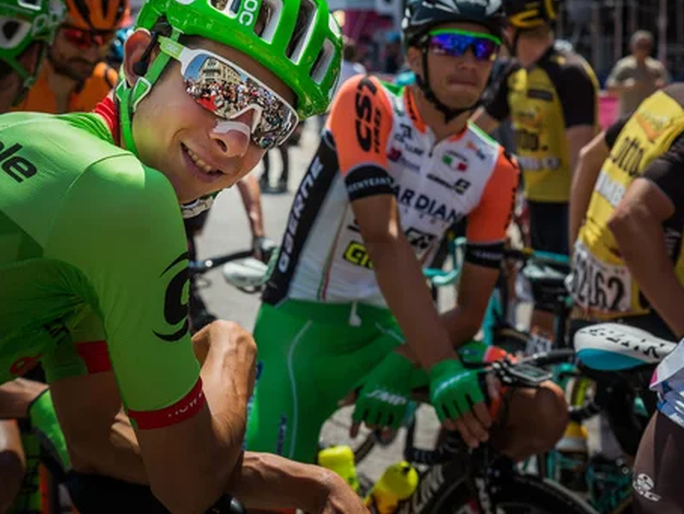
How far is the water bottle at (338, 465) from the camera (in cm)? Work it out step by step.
Edges: (318, 453), (359, 482)
Actual size ~ 19.2 cm
Size in the image = sqrt((359 - 318)**2 + (482 - 453)**2) = 50 px
Focal length ~ 940 px
Depth = focal length * actual size / size in the image = 940 * 19.2 / 50 = 361.0 cm
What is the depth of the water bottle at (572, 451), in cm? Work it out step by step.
Edges: (575, 421), (568, 486)
Actual size ~ 29.3 cm
Size in the image = sqrt((575 - 568)**2 + (486 - 421)**2) = 65 px
Depth = focal length * actual size / size in the image = 940 * 29.3 / 65 = 423.7 cm
